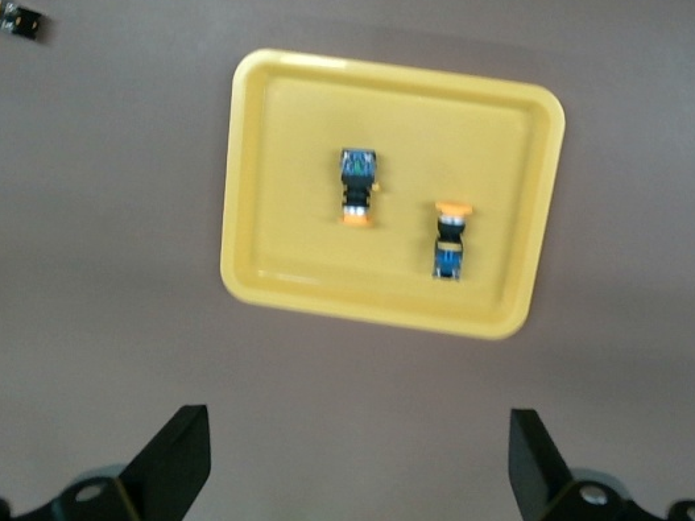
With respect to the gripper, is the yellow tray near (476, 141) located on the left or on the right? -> right
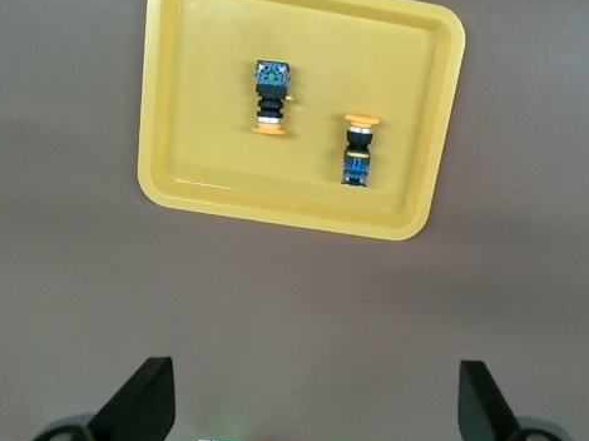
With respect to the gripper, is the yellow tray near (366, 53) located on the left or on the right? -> right
